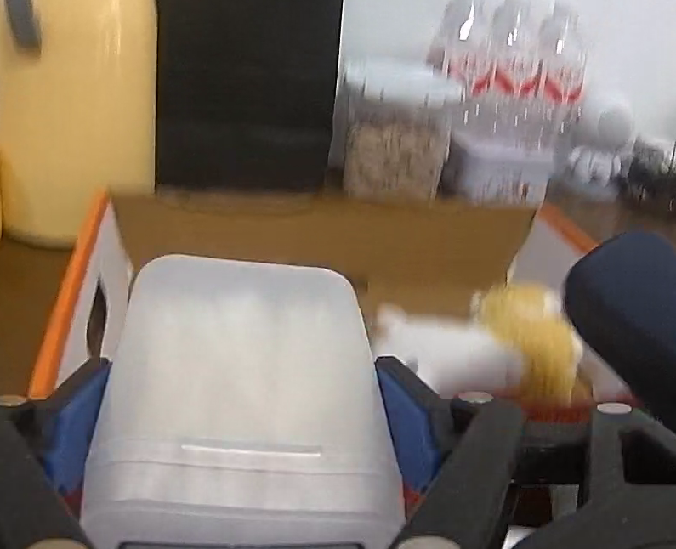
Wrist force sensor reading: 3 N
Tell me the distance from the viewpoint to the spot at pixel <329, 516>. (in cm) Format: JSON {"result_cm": 10.7}
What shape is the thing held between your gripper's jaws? Rectangular with rounded corners.
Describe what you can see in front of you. My gripper is holding a translucent whitish plastic container above an open cardboard box with orange edges, which has blurry white and yellow items inside. Behind it, on a brown surface, are a yellow object, a tall black panel, a clear jar of tan contents and some labelled bottles. The wall at the back is pale.
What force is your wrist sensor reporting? 3 N
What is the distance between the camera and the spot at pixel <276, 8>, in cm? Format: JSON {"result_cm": 55.5}
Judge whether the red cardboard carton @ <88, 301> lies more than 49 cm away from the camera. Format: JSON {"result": false}
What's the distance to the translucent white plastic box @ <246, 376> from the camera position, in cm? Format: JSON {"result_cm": 13.0}
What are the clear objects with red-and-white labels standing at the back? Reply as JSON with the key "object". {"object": "plastic bottles"}
